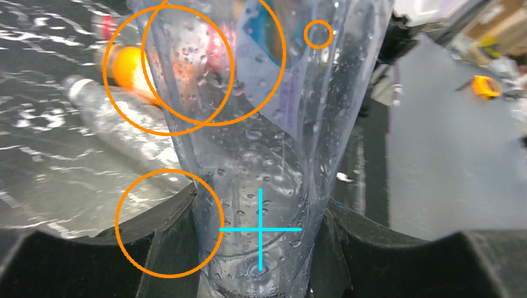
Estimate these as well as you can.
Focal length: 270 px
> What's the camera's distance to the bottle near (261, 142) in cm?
7.9
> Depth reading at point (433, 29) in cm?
66.9
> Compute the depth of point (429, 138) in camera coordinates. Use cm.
52.0
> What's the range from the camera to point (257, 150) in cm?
8.0
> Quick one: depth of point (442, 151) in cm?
51.5
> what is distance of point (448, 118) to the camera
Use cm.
56.7
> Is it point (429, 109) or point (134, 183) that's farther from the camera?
point (429, 109)
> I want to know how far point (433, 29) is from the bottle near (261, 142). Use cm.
79.8
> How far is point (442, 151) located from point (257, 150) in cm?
56.3
